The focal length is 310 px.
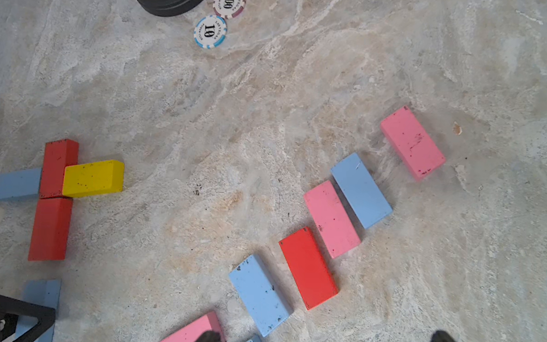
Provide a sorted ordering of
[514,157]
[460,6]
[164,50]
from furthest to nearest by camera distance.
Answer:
[164,50] > [460,6] > [514,157]

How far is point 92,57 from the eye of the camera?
426mm

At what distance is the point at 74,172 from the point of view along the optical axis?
0.373 metres

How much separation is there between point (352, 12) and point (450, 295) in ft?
0.906

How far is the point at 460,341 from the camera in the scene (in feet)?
0.751

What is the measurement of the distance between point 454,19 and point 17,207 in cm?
52.1

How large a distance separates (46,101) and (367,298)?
439 mm

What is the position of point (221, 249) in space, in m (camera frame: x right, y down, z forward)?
(-0.047, 0.071, 0.313)

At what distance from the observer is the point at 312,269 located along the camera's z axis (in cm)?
26.8

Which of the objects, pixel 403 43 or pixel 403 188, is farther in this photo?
pixel 403 43

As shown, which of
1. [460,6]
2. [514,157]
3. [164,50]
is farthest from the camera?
[164,50]

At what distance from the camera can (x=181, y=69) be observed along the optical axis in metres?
0.377

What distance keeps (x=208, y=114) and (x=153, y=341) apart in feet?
0.703

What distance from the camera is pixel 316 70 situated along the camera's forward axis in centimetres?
32.1

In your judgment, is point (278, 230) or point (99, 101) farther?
point (99, 101)

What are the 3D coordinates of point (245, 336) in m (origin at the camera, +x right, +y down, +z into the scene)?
(-0.022, 0.139, 0.288)

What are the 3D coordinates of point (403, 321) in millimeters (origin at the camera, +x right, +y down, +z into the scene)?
(109, 117, 246)

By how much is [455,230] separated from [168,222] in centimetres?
27.7

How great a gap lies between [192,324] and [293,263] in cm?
10.4

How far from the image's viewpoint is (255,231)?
1.004 feet

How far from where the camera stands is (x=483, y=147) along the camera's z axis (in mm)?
251

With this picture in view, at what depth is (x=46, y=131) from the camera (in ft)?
1.388

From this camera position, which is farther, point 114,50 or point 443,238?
point 114,50
